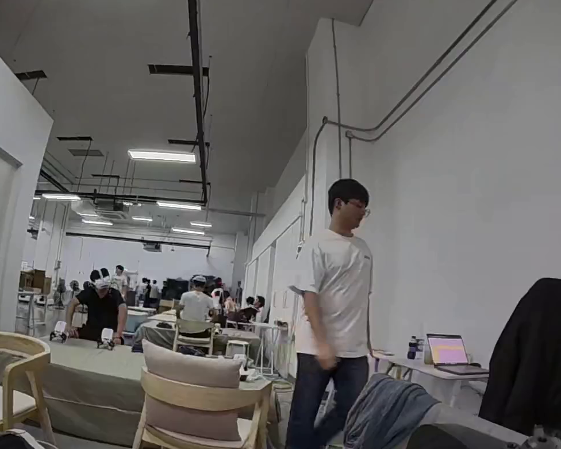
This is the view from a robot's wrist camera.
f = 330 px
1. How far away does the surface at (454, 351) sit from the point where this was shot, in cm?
178.4
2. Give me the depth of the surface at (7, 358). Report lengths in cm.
145.1
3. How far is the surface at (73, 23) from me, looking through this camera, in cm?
415.7
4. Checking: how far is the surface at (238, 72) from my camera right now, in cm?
595.5
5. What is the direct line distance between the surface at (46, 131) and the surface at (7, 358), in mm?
3060
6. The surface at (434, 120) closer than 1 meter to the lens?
no
